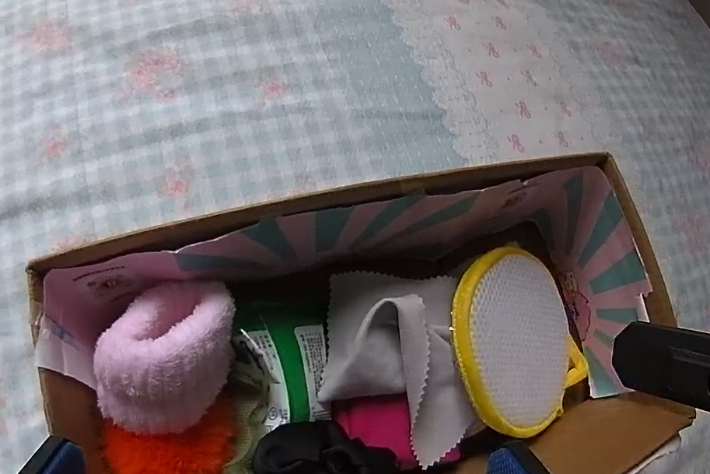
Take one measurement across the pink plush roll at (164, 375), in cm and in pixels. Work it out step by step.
Physical size ≈ 6.9 cm
Opposite edges: (164, 283), (164, 433)
Apparent size = 433 - 283 = 150 px
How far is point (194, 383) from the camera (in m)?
0.200
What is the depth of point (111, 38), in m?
0.319
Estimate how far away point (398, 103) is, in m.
0.327
